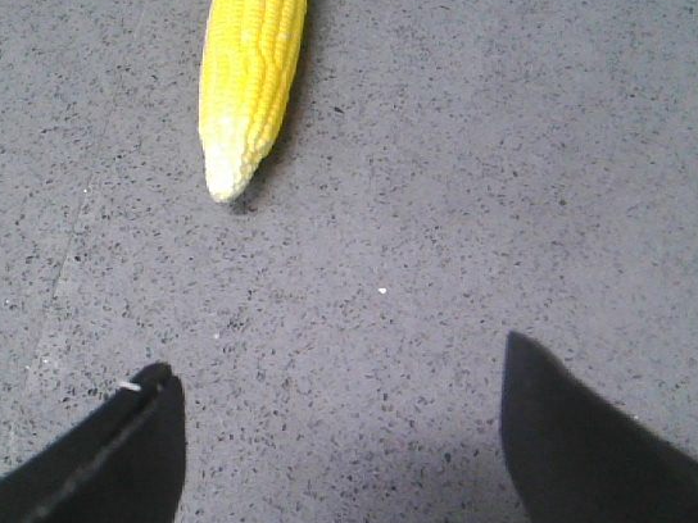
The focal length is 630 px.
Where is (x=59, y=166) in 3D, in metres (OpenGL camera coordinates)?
(-0.148, 0.049, -0.320)

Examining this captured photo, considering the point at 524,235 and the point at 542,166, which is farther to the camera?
the point at 542,166

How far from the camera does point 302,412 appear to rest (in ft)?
0.859

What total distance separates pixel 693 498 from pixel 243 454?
0.673 feet

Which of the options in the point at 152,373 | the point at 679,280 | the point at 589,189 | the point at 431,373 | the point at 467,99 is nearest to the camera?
the point at 152,373

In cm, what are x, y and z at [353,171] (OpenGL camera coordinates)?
(0.2, 4.7, -32.3)

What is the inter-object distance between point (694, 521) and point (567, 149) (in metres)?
0.290

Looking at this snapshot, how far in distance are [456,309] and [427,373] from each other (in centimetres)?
3.3

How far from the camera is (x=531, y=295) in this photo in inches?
11.43

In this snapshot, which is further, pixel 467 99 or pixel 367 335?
pixel 467 99

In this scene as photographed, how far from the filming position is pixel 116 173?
31.9cm

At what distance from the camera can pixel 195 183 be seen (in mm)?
317

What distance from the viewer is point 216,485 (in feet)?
0.813

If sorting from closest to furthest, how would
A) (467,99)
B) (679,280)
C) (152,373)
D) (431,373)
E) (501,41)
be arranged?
(152,373) → (431,373) → (679,280) → (467,99) → (501,41)

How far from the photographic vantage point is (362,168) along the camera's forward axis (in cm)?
32.3

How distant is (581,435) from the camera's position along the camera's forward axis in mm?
87

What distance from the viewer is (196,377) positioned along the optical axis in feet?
0.879

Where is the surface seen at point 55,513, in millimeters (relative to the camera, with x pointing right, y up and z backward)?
(-32, -28, -70)

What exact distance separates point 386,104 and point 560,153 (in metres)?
0.095

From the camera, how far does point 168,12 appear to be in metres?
0.379

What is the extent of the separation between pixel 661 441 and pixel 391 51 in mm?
317

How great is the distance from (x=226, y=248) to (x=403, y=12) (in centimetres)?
19.3

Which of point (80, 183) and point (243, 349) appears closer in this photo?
point (243, 349)
